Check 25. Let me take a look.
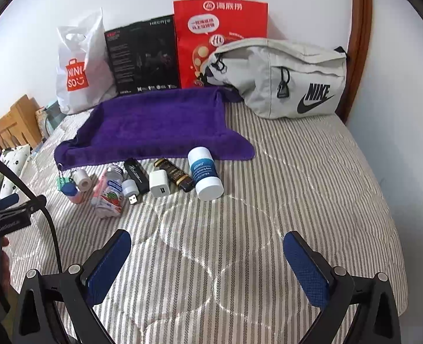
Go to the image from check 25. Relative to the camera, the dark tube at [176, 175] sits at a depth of 0.264 m.
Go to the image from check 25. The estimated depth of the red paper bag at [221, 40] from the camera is 0.349 m.
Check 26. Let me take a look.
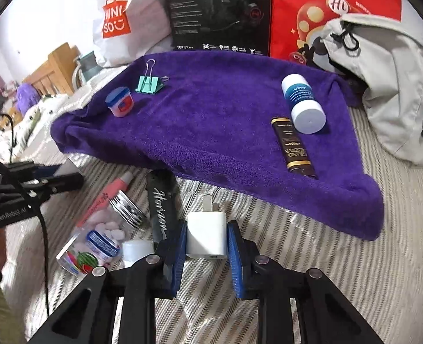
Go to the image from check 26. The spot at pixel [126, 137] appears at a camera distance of 0.142 m.
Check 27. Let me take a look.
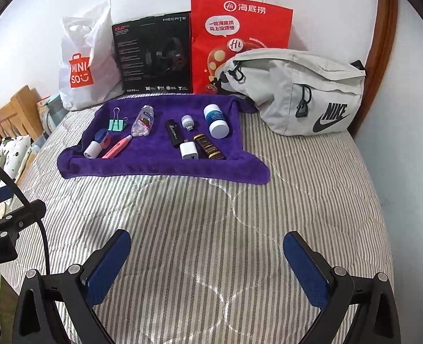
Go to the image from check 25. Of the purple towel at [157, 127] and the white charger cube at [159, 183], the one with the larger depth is the purple towel.
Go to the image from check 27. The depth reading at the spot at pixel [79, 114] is 0.433 m.
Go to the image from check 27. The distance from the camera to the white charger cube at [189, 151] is 0.286 m.
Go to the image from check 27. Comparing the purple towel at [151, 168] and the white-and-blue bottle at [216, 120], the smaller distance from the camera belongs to the purple towel.
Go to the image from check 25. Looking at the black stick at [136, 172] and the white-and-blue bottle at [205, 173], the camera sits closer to the white-and-blue bottle.
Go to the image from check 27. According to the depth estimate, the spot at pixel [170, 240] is 0.227 m from the camera.
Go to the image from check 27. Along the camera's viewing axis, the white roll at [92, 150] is 0.293 m out.
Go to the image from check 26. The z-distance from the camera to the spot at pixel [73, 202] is 0.152 m.
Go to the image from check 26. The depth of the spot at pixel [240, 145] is 0.167 m.
